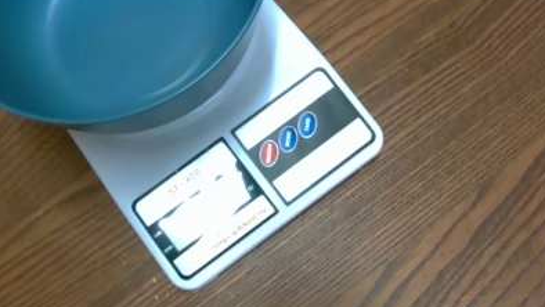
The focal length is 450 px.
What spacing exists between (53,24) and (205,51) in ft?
0.31

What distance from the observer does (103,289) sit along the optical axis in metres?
0.26

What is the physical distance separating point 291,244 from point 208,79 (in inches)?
4.67

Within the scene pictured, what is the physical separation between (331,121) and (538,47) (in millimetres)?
147

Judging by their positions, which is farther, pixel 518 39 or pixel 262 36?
pixel 518 39

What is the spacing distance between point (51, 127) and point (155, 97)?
0.294 feet

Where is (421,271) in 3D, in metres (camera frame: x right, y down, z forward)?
(0.087, 0.069, 0.264)

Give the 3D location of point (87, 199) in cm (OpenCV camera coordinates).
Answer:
(-11.9, 3.0, 28.1)

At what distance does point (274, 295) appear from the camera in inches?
10.29

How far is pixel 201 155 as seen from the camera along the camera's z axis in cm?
26.5

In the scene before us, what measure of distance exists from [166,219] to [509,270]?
20.1 cm

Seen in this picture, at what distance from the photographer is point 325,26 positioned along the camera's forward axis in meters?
0.31

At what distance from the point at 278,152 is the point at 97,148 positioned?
4.33 inches

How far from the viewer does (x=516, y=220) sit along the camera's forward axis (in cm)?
27.1

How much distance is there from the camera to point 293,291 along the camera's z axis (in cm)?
26.2

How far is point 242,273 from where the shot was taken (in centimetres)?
26.6

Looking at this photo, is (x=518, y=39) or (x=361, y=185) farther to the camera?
(x=518, y=39)

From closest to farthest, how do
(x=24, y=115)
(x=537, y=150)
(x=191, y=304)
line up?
(x=24, y=115)
(x=191, y=304)
(x=537, y=150)

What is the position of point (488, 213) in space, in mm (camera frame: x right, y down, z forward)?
(129, 36, 273)

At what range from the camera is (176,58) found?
26.7 cm

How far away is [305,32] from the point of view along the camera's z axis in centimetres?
31.0

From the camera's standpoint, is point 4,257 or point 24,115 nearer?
point 24,115

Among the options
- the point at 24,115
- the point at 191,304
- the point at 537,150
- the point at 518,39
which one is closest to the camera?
the point at 24,115
